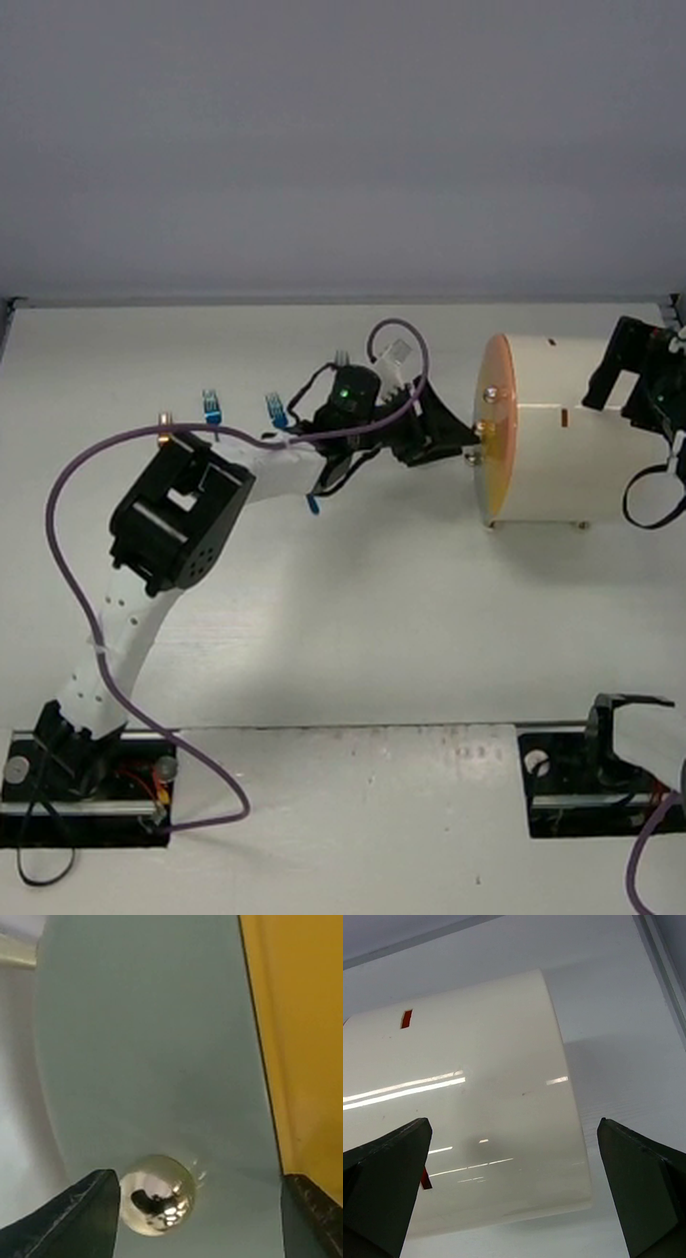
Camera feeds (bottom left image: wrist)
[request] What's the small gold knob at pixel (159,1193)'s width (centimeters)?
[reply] 2.3 cm
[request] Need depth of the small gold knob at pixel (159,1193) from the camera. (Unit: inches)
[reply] 5.8 in
